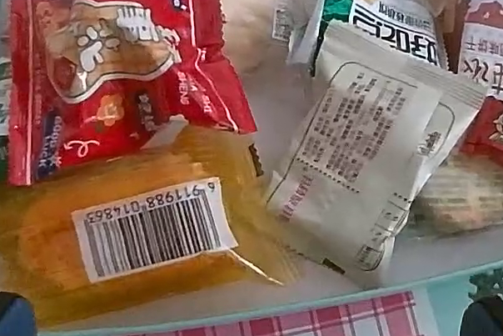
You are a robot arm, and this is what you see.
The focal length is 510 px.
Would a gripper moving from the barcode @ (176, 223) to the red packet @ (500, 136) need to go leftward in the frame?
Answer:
no
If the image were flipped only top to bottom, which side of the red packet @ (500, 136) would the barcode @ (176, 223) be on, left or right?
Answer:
left
